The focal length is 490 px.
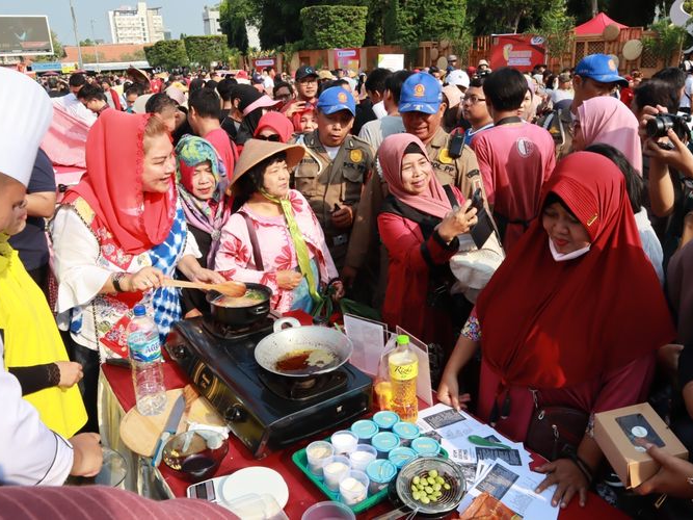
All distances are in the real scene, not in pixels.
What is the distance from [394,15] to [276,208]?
27624 millimetres

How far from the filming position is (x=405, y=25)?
26213 mm

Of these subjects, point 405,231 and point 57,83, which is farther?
point 57,83

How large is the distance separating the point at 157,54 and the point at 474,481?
61.9 m

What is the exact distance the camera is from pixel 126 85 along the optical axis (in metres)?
11.3

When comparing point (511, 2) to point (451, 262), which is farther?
point (511, 2)

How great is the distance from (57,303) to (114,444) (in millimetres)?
667

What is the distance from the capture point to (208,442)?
5.20ft

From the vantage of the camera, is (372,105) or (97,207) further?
(372,105)

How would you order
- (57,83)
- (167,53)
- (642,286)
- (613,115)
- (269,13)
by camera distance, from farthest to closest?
(167,53)
(269,13)
(57,83)
(613,115)
(642,286)

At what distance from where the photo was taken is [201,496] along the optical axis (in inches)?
56.0

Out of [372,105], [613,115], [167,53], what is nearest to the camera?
[613,115]

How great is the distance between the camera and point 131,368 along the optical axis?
2145 millimetres

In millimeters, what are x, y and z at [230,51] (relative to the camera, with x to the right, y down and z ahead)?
(-11402, -20400, 47791)

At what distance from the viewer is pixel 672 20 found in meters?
16.8

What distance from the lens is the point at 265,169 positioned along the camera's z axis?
8.74ft

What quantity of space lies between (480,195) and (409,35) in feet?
87.3

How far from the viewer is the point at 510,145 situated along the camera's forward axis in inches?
132

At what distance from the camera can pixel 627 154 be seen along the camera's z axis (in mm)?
2992

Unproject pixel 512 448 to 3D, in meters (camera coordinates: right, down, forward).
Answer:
(0.54, 0.61, 1.59)

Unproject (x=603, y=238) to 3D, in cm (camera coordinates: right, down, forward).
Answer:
(87, -7, 167)

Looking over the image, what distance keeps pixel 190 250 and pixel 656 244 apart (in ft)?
7.32

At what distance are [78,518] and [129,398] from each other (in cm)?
156
